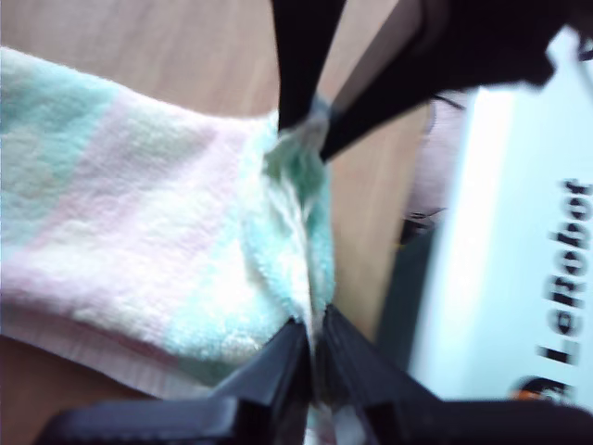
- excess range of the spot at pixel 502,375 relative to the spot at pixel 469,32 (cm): 13.1
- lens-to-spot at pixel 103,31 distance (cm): 22.5
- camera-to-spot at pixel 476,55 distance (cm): 9.8
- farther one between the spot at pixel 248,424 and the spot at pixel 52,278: spot at pixel 52,278
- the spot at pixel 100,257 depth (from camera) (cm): 19.5
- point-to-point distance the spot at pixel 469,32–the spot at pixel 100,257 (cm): 17.5
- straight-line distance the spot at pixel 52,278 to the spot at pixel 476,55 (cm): 18.4
